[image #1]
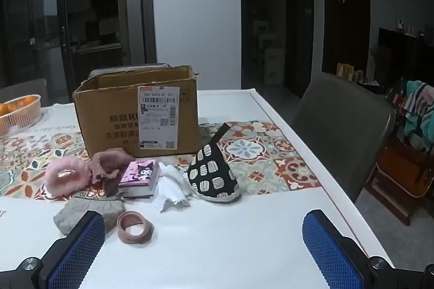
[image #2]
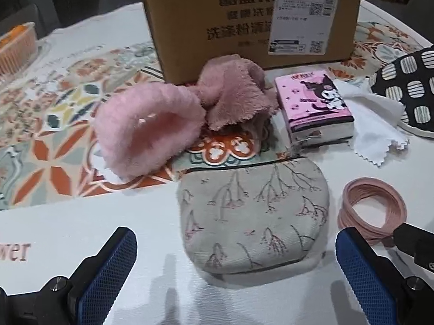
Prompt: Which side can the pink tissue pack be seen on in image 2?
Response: right

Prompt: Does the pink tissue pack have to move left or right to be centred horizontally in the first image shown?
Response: right

